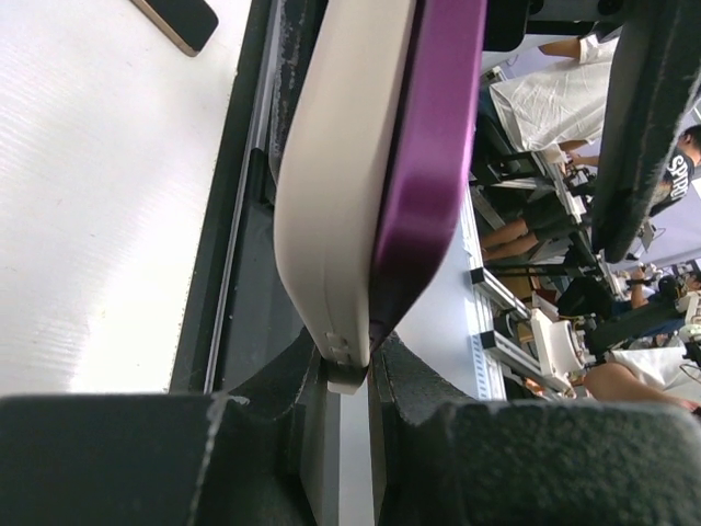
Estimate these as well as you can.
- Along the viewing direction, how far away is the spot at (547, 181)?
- around 313.9 centimeters
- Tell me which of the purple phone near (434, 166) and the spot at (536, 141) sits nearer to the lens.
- the purple phone near (434, 166)
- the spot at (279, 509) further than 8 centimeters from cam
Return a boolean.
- false
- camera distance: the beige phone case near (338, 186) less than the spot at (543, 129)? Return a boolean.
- true
